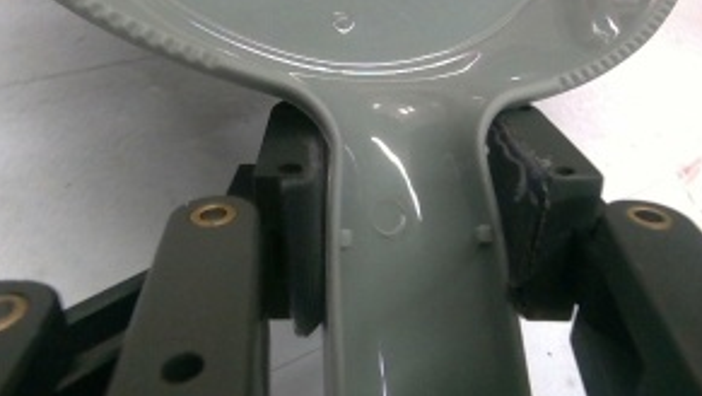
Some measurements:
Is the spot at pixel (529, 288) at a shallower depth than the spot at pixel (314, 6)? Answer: yes
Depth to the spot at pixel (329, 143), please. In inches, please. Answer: 3 in.
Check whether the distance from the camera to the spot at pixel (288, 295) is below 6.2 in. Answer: yes
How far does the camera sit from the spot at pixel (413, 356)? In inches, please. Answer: The depth is 3 in.
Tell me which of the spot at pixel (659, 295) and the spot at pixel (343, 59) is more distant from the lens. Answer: The spot at pixel (343, 59) is farther.
